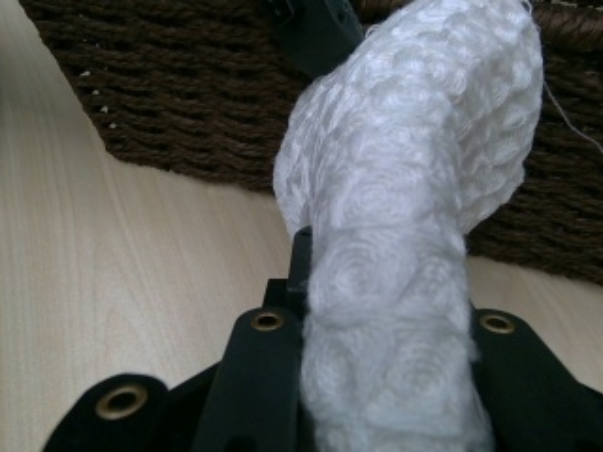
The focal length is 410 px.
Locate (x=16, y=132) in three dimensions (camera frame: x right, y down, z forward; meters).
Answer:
(-0.175, -0.057, 0.257)

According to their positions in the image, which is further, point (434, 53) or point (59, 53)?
point (59, 53)

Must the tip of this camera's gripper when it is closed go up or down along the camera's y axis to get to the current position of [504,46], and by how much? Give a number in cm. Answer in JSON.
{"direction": "up", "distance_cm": 4.6}

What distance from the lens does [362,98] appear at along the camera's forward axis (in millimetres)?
83

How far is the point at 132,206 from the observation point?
22.7 cm

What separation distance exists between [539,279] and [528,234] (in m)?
0.036

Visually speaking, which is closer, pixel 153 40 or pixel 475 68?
pixel 475 68

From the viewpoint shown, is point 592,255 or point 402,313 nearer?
point 402,313

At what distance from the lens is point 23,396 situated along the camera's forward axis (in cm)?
17.4

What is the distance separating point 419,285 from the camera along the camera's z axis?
0.216 ft

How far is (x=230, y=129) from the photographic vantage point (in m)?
0.189

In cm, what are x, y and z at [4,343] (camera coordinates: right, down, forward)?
(-13.1, 5.2, 18.6)

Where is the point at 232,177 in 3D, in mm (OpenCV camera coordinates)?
(-36, -25, 219)

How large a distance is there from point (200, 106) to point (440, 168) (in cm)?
13.7

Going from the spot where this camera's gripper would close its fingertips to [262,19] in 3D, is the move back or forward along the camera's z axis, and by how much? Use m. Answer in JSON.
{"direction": "forward", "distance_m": 0.032}

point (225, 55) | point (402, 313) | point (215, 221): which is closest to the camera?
point (402, 313)

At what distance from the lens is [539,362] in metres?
0.063

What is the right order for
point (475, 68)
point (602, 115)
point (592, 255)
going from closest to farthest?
point (475, 68), point (602, 115), point (592, 255)

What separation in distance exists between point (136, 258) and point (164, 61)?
0.097 metres

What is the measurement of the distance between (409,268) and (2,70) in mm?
335

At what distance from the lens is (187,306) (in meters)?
0.195

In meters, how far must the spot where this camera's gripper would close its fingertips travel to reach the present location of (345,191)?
0.039

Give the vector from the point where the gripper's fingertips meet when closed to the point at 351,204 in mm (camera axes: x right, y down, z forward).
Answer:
(-4, -10, -38)

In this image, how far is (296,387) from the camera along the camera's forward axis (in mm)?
61

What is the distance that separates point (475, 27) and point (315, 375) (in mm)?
79

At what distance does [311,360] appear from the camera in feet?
0.213

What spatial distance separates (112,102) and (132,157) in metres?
0.038
